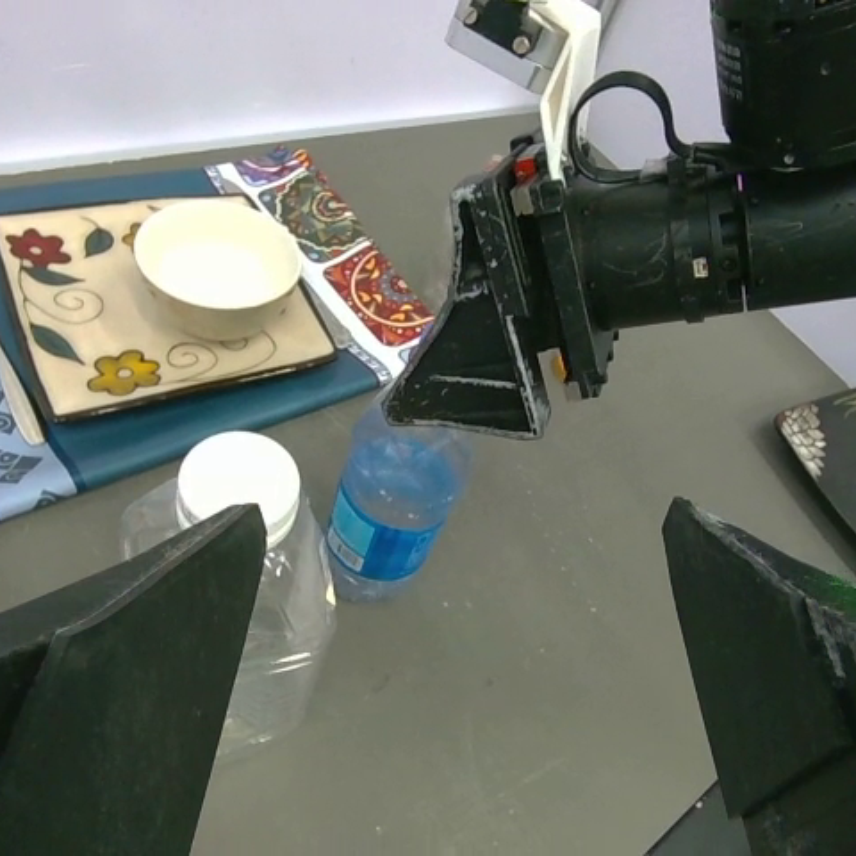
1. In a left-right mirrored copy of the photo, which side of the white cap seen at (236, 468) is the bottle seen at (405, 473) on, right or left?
Left
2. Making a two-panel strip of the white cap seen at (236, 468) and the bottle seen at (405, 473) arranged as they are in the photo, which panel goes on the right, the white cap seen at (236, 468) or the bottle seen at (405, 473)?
The bottle
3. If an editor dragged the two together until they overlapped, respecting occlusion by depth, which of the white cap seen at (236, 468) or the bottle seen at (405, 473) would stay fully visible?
The white cap
